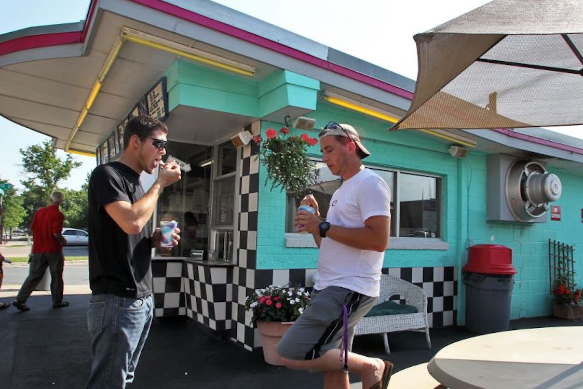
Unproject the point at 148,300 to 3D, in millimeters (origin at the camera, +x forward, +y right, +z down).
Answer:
(1918, -647, 480)

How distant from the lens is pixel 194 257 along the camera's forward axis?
5.51m

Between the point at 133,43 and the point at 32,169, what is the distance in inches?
990

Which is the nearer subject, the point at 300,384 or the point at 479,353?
the point at 479,353

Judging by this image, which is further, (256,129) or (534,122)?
(256,129)

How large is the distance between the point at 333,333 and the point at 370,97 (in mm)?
3102

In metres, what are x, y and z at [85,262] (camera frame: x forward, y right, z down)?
(16.39, -7.89, 2.60)

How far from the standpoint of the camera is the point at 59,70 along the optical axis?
4391 millimetres

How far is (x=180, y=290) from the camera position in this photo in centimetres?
546

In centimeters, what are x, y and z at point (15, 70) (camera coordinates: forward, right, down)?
(435, -276, -123)

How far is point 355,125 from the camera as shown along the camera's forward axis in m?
5.06

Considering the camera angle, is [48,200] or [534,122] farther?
[48,200]

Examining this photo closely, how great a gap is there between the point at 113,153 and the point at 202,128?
240 cm

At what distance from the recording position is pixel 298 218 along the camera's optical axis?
213 cm

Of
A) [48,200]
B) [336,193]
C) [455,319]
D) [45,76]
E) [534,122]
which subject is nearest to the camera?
[336,193]

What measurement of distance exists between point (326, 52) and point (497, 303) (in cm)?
378

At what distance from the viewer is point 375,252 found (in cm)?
212

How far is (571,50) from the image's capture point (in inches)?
93.5

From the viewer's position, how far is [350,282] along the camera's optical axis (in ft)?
6.62

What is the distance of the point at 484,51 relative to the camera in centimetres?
175

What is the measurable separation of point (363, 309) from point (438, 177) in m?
4.40

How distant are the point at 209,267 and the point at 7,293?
538 centimetres

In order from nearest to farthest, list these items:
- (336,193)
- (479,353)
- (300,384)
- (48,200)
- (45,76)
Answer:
(479,353) < (336,193) < (300,384) < (45,76) < (48,200)
